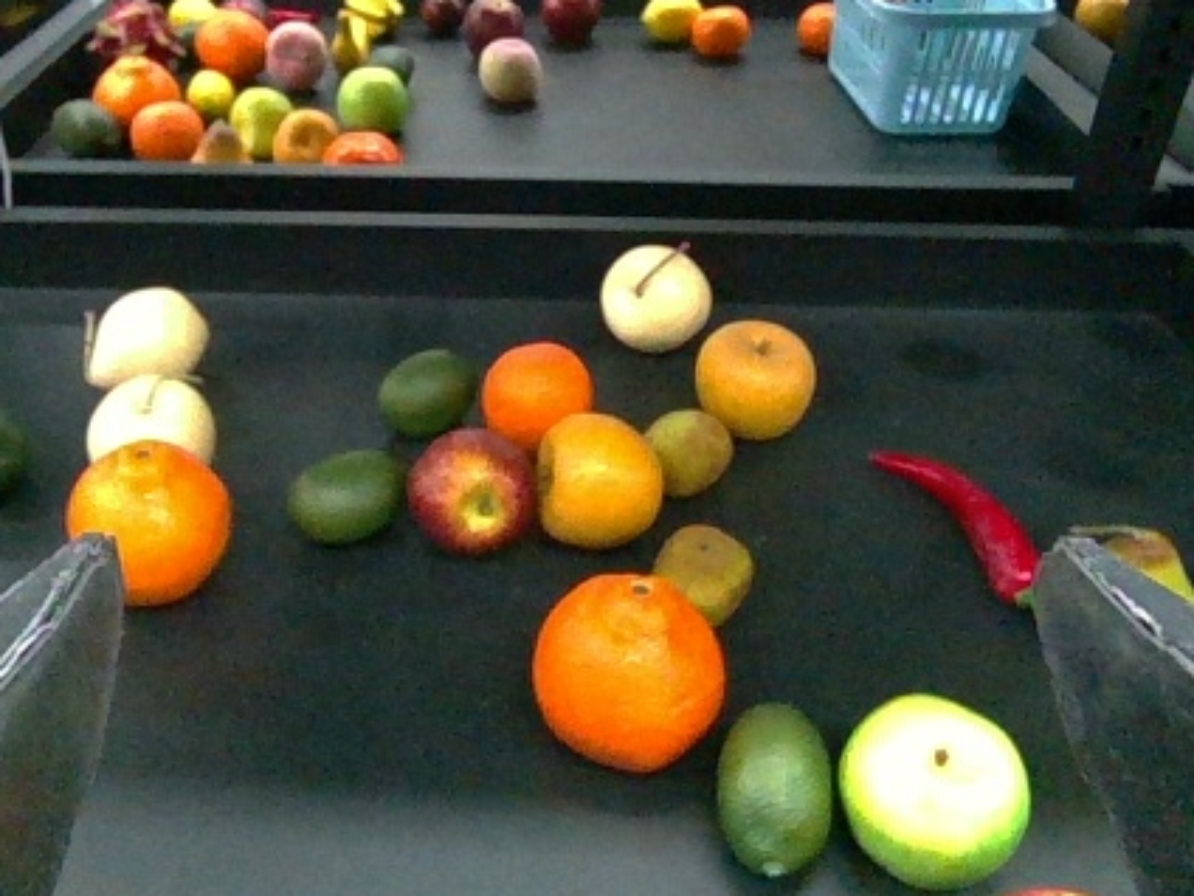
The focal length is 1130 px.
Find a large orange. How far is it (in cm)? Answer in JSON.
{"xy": [626, 669], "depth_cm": 54.5}
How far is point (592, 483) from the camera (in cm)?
68.5
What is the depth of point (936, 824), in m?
0.501
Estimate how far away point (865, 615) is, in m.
0.663
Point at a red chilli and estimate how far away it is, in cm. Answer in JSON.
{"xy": [964, 514], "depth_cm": 71.6}
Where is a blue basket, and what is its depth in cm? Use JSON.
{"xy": [936, 35], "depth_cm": 125.6}
